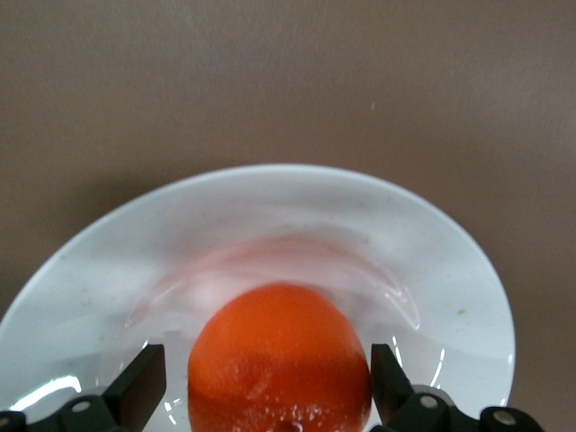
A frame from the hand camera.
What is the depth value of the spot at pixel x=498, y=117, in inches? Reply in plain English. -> The spot at pixel x=498, y=117 lies at roughly 6.2 inches from the camera.
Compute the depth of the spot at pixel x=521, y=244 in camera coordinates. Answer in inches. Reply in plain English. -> The camera sees the spot at pixel x=521, y=244 at a depth of 7.2 inches.
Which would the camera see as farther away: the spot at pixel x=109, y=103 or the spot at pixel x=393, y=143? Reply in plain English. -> Depth comparison of the spot at pixel x=109, y=103 and the spot at pixel x=393, y=143: the farther is the spot at pixel x=393, y=143.
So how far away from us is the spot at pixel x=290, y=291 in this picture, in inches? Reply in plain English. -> The spot at pixel x=290, y=291 sits 5.7 inches from the camera.
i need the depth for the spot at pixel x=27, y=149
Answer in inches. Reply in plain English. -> The camera sees the spot at pixel x=27, y=149 at a depth of 5.2 inches.
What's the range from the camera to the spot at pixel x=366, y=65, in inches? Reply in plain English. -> The camera is separated from the spot at pixel x=366, y=65 by 5.6 inches.
